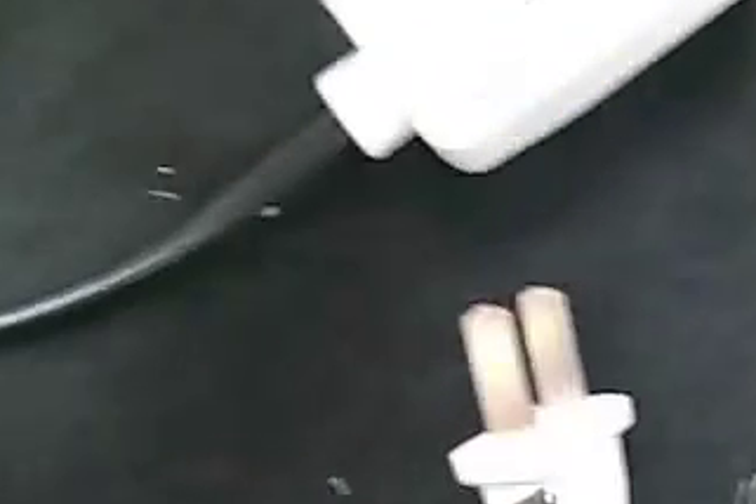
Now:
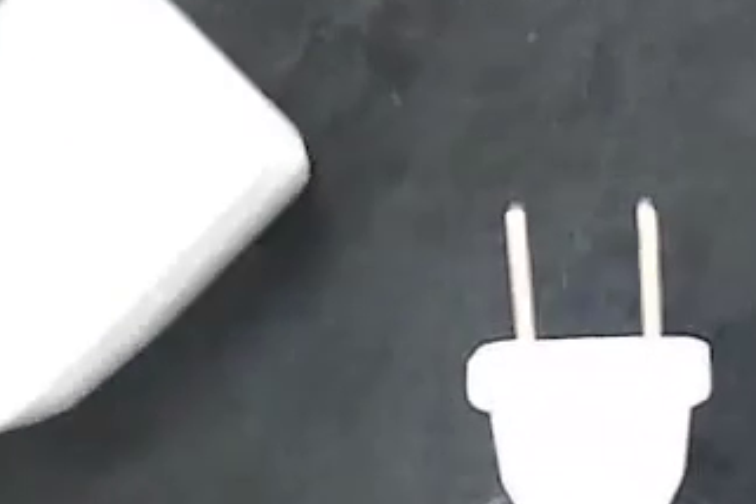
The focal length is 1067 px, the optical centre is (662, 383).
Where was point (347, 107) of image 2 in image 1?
out of view
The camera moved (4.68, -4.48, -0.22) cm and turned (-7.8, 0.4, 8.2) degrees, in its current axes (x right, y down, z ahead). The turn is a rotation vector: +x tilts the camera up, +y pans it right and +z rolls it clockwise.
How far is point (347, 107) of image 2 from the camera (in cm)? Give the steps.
In image 1: out of view, so can't triangulate
Depth by eye: about 13.5 cm
